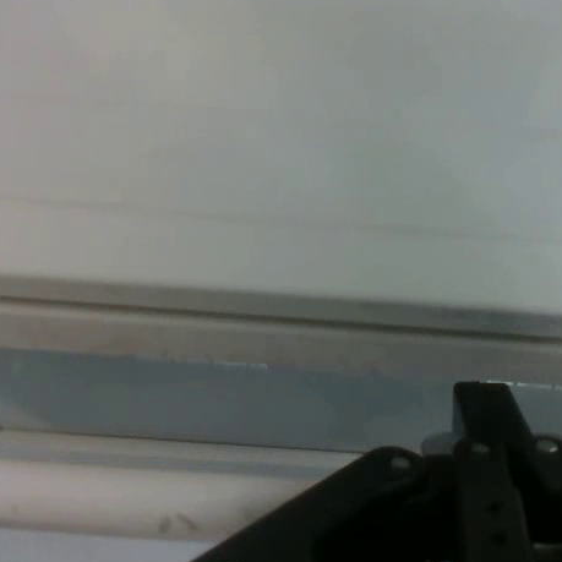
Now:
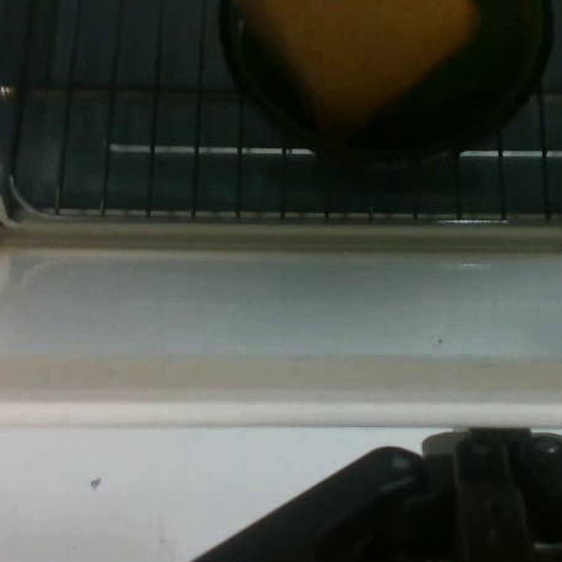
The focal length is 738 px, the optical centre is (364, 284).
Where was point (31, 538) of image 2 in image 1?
out of view
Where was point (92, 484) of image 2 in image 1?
out of view
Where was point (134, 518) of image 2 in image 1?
out of view
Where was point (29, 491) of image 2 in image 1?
out of view
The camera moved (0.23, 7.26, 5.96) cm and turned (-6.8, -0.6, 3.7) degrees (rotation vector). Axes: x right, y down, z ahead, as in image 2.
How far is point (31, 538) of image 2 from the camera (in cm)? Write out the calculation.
Same point in image 1: out of view, so can't triangulate
Depth ≈ 38.1 cm
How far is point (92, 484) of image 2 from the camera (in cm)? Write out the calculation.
Same point in image 1: out of view, so can't triangulate
Depth ≈ 39.0 cm
